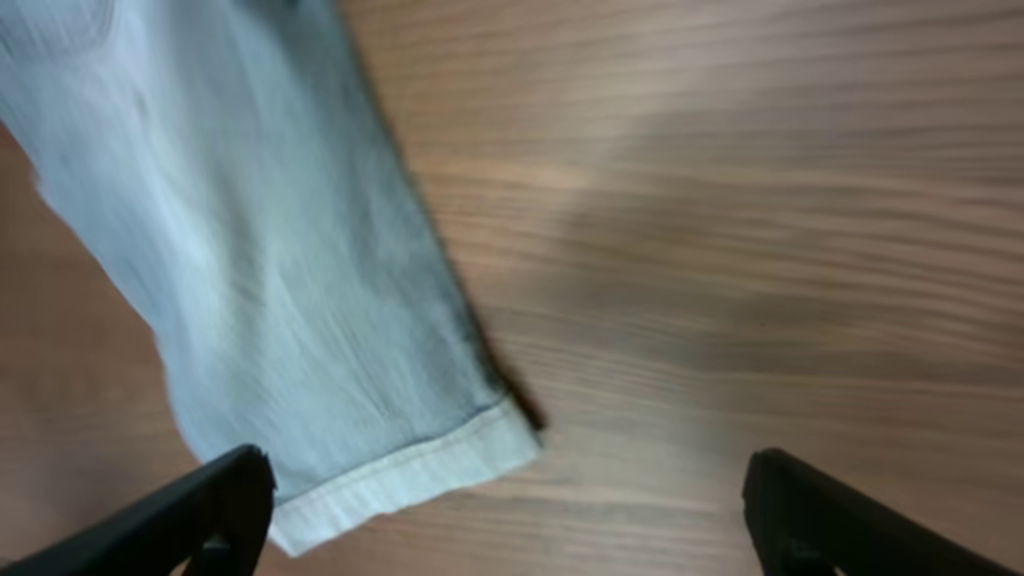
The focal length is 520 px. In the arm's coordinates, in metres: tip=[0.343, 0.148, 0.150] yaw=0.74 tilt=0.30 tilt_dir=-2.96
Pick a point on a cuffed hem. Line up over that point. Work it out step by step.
Cuffed hem: at (464, 458)
Going straight down, the gripper lands at: (596, 273)
Offset right in the picture ~ -0.069 m
Offset up in the picture ~ -0.112 m
Picture right, in the arm's axes = (cos(yaw), sin(yaw)) = (cos(0.74), sin(0.74)) = (0.738, 0.674)
Picture up, in the arm's axes = (-sin(yaw), cos(yaw)) = (-0.674, 0.738)
Move = offset right * picture right + offset up * picture up = -0.069 * (0.738, 0.674) + (-0.112) * (-0.674, 0.738) = (0.025, -0.129) m
Target = tip + move = (0.343, 0.148) + (0.025, -0.129) = (0.368, 0.019) m
Length of the move = sqrt(0.025**2 + (-0.129)**2) = 0.131 m
Lined up before moving (within 0.02 m)? 0.131 >= 0.02, so no
